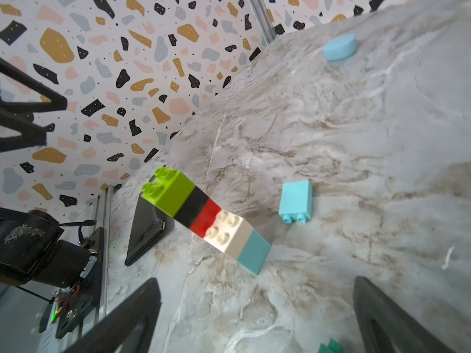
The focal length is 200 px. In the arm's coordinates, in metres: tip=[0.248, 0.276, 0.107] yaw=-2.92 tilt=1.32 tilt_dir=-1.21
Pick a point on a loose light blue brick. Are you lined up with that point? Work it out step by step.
Loose light blue brick: pixel (296, 200)
Where the gripper would land if lowered straight down: (316, 331)
Gap right in the image: about 0.006 m (measured parallel to the ground, though from here the point appears left of the landing spot)
Gap up in the image: about 0.104 m
Image right, in the arm's axes = (cos(yaw), sin(yaw)) = (cos(-2.92), sin(-2.92)) = (-0.976, -0.220)
Image up, in the arm's axes = (-sin(yaw), cos(yaw)) = (0.220, -0.976)
Move = gap right * image right + gap up * image up = 0.006 * (-0.976, -0.220) + 0.104 * (0.220, -0.976) = (0.017, -0.103) m
New position = tip + move = (0.248, 0.276) + (0.017, -0.103) = (0.265, 0.173) m
Distance to move = sqrt(0.017^2 + (-0.103)^2) = 0.104 m
Lined up (within 0.02 m)? 0.104 >= 0.02, so no
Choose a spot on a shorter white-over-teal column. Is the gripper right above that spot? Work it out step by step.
Shorter white-over-teal column: pixel (233, 235)
Where the gripper would land if lowered straight down: (316, 331)
Gap right in the image: about -0.043 m
Gap up in the image: about 0.058 m
Image right, in the arm's axes = (cos(yaw), sin(yaw)) = (cos(-2.92), sin(-2.92)) = (-0.976, -0.220)
Image up, in the arm's axes = (-sin(yaw), cos(yaw)) = (0.220, -0.976)
Move = gap right * image right + gap up * image up = -0.043 * (-0.976, -0.220) + 0.058 * (0.220, -0.976) = (0.055, -0.047) m
New position = tip + move = (0.248, 0.276) + (0.055, -0.047) = (0.303, 0.229) m
Distance to move = sqrt(0.055^2 + (-0.047)^2) = 0.072 m
Lined up (within 0.02 m)? 0.072 >= 0.02, so no
